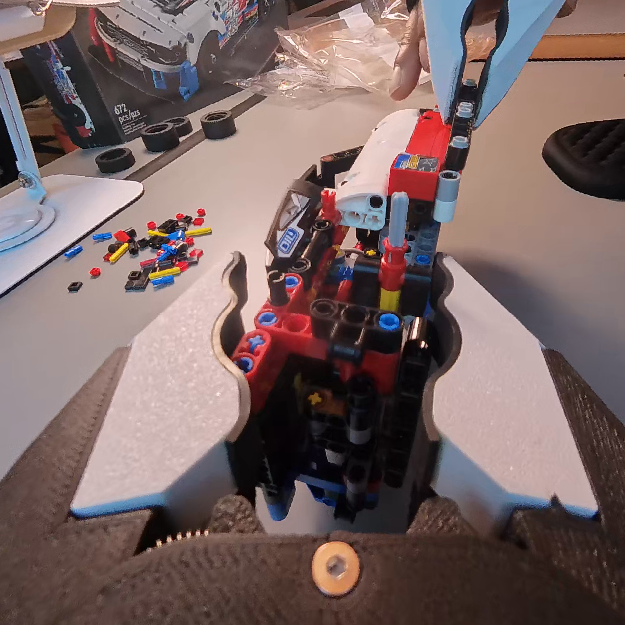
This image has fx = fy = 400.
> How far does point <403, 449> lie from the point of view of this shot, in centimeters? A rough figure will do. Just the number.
12
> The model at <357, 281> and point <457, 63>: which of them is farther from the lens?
point <457, 63>
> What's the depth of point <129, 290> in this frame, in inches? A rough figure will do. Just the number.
12
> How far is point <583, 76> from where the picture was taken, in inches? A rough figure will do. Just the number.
20
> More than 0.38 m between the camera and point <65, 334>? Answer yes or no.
no
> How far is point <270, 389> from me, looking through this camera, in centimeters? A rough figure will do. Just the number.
11
